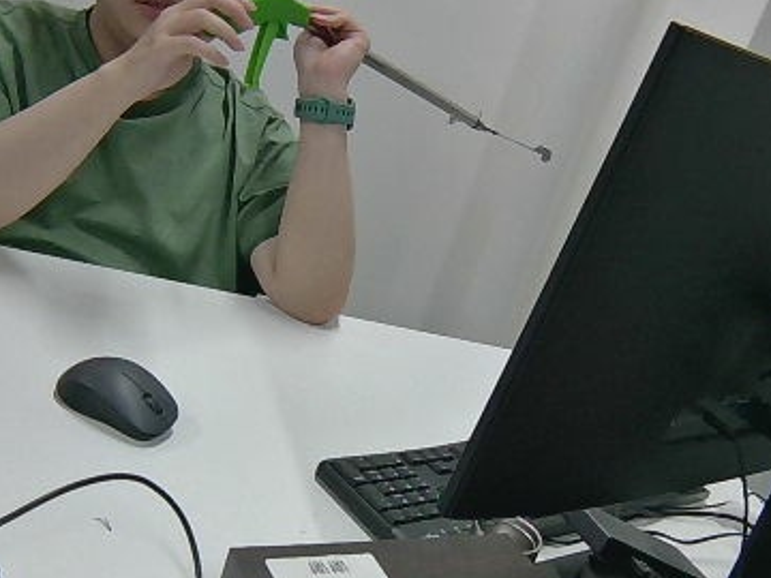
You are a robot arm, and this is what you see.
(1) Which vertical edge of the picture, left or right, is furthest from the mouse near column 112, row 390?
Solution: right
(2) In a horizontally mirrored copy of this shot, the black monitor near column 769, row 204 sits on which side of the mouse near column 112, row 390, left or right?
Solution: left
